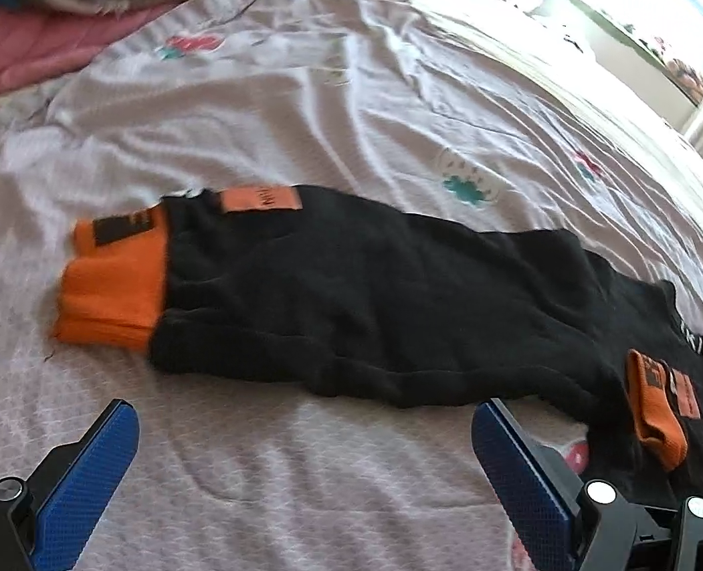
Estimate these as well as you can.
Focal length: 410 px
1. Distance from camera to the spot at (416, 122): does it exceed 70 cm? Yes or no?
No.
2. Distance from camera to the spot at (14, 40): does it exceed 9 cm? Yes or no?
Yes.
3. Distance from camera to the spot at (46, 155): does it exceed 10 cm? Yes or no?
Yes.
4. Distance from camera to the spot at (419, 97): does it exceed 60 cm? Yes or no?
No.
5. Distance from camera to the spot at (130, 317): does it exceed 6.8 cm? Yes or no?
Yes.
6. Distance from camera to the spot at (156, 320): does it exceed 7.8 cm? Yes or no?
Yes.
